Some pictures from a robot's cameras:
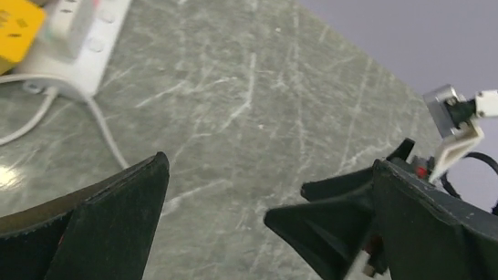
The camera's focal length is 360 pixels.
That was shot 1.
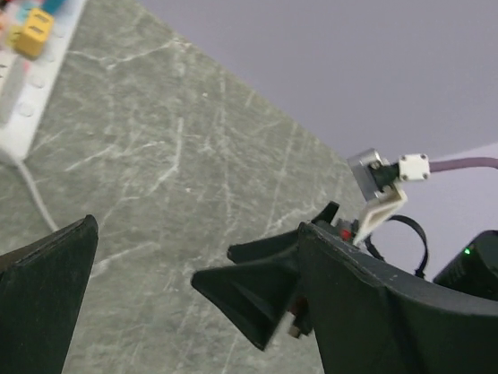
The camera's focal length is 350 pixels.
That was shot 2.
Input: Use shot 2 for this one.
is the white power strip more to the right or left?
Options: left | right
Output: left
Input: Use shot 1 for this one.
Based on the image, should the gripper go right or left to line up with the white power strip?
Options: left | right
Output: left
